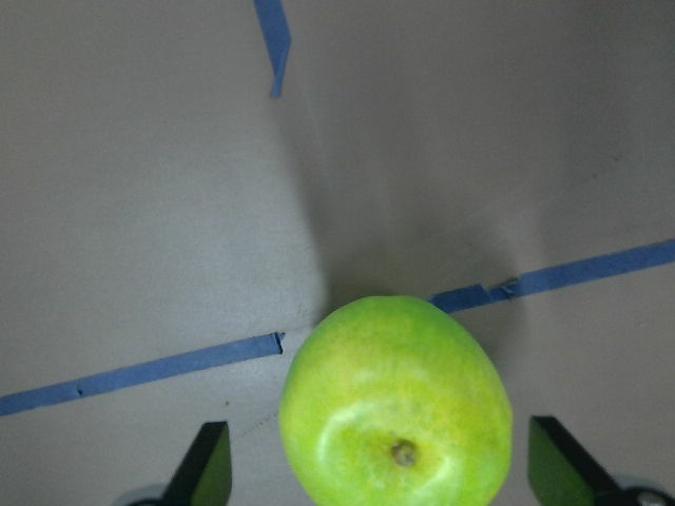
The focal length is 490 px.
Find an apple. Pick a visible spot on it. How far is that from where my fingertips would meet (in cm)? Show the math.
Where the fingertips would meet: at (375, 429), depth ≈ 16.0 cm
Apple: at (394, 408), depth ≈ 15.3 cm
Forward = object depth - fingertip depth = 15.3 - 16.0 = -0.7 cm
Right of the fingertips ≈ 0.5 cm
Down from the fingertips ≈ -0.9 cm
Distance = sqrt(forward^2 + right^2 + down^2) = sqrt((-0.7)^2 + 0.5^2 + (-0.9)^2) = 1.2 cm
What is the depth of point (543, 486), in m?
0.14
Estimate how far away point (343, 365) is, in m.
0.16
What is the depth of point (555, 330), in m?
0.21
